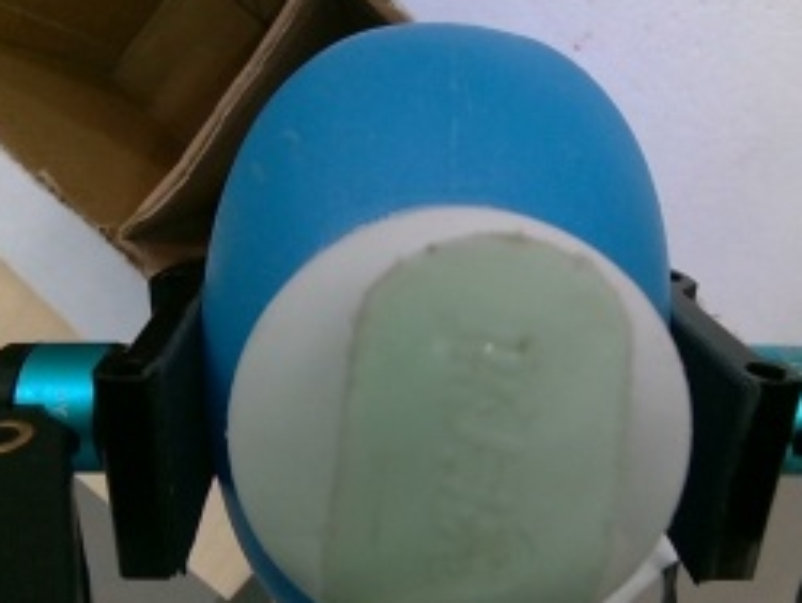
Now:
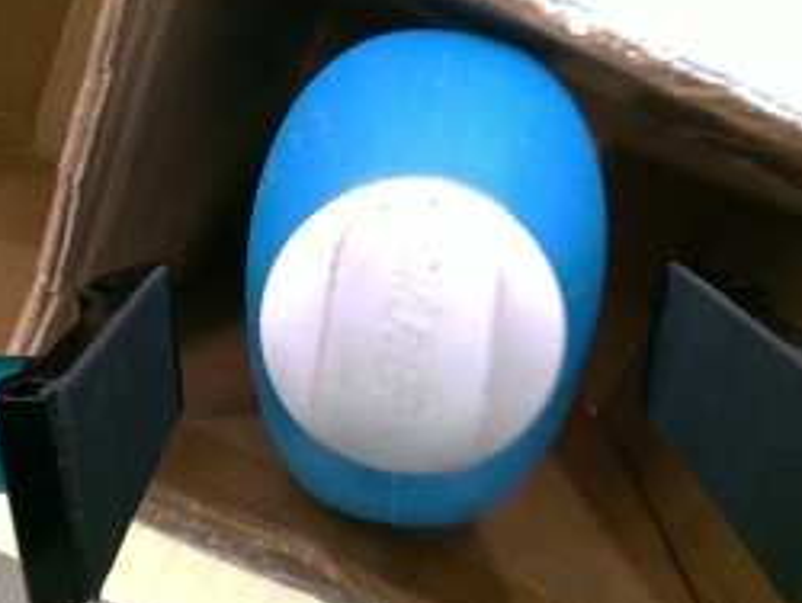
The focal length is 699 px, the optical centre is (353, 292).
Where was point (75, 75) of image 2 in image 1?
[164, 33]
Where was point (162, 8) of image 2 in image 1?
[288, 38]
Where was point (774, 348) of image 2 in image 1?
on the gripper
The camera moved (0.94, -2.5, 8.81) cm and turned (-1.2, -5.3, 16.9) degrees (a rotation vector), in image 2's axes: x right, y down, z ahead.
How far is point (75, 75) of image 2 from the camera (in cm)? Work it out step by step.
Match in image 1: (164, 33)
Lens distortion: small
Without the rotation = (164, 33) rotated by (1.2, 5.3, -16.9) degrees = (163, 79)
Parallax in x = 163 - 75 = 88 px
Pixels from centre = 163 - 353 = -190 px
Depth = (focal length · move right - pixels from centre · move ahead) / parallax = (699 · 0.94 - (-190) · 8.81) / 88 = (657.06 - (-1673.9)) / 88 = 2330.96 / 88 = 26.5 cm
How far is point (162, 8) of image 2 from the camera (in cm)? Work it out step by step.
Match in image 1: (288, 38)
Lens distortion: small
Without the rotation = (288, 38) rotated by (1.2, 5.3, -16.9) degrees = (279, 44)
Parallax in x = 279 - 162 = 117 px
Pixels from centre = 279 - 353 = -74 px
Depth = (focal length · move right - pixels from centre · move ahead) / parallax = (699 · 0.94 - (-74) · 8.81) / 117 = (657.06 - (-651.94)) / 117 = 1309 / 117 = 11.2 cm
